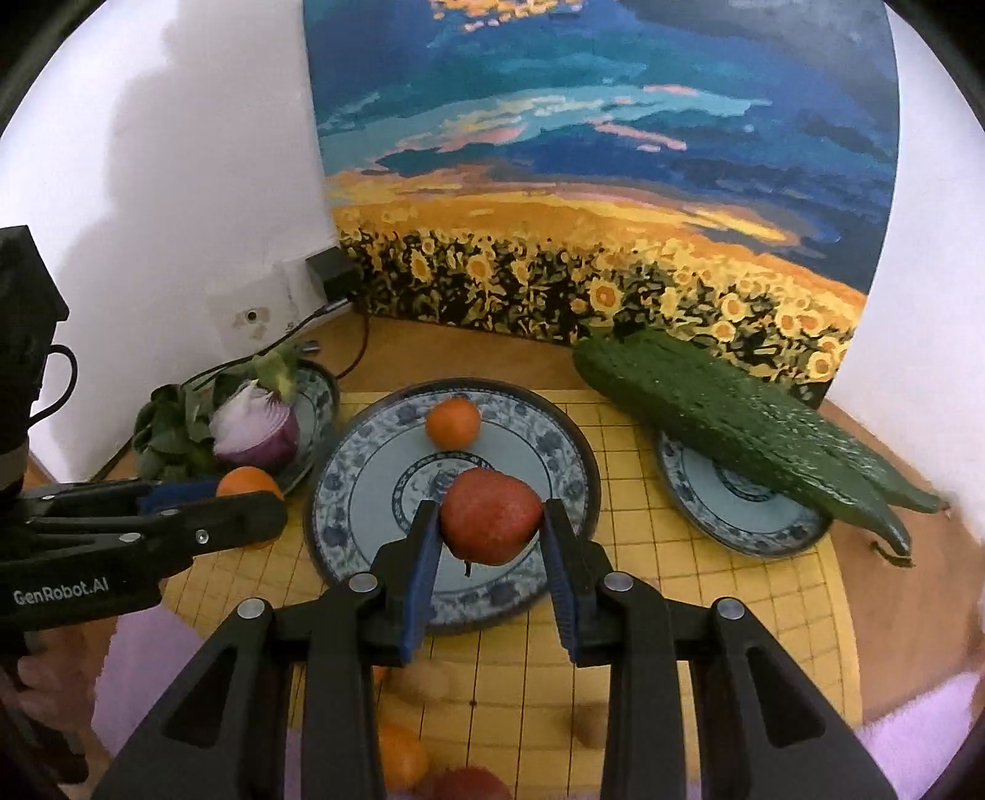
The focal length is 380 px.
### Using the onion as the anchor, say whether the small orange at (452, 422) is right or left of it in the image.
A. left B. right
B

### In relation to the onion, is the red fruit at (491, 516) right or left in the image?
A. right B. left
A

### i need to know: does the red fruit at (491, 516) go farther from the camera or closer to the camera when it's moved to the small orange at (452, 422)?
A. farther B. closer
A

### Is the small orange at (452, 422) too wide for gripper fingers that max out at 3 inches?
A. Yes B. No
B

### To reach the red fruit at (491, 516), which is stationary, would the onion move closer to the camera or farther from the camera?
A. farther B. closer
B

